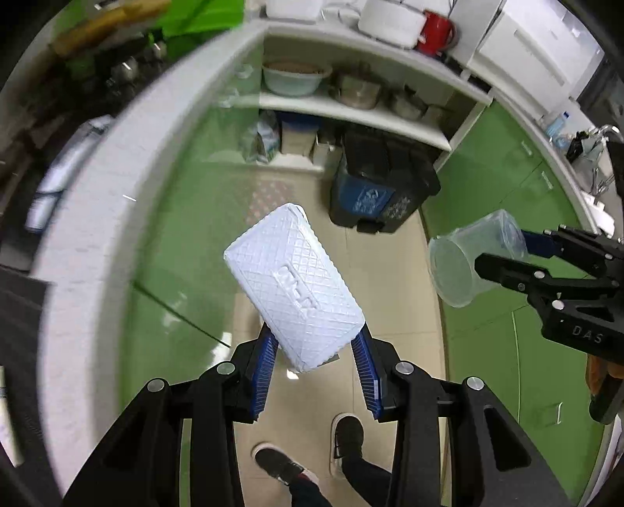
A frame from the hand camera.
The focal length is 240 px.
the white quilted plastic tray at (278, 261) longest visible dimension (millimeters)	62
true width of the white quilted plastic tray at (278, 261) (millimeters)	36
